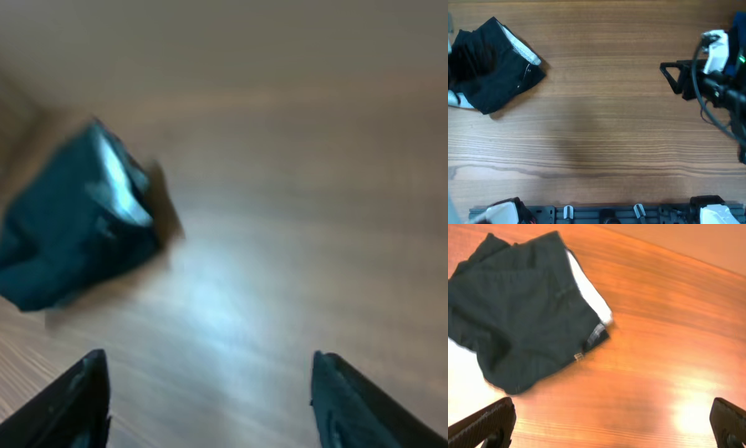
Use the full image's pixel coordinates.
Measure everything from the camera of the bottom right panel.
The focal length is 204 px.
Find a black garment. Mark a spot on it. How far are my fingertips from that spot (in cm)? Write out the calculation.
Where the fingertips would meet: at (612, 407), depth ≈ 9.5 cm
Black garment: at (514, 329), depth ≈ 36.5 cm
Forward = object depth − fingertip depth = 36.5 − 9.5 = 27.0 cm
Right of the fingertips ≈ -17.9 cm
Down from the fingertips ≈ -4.6 cm
Distance = √(forward² + right² + down²) = √(27.0² + (-17.9)² + (-4.6)²) = 32.7 cm
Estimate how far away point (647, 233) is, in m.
0.54
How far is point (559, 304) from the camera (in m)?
0.38
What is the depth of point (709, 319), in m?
0.58
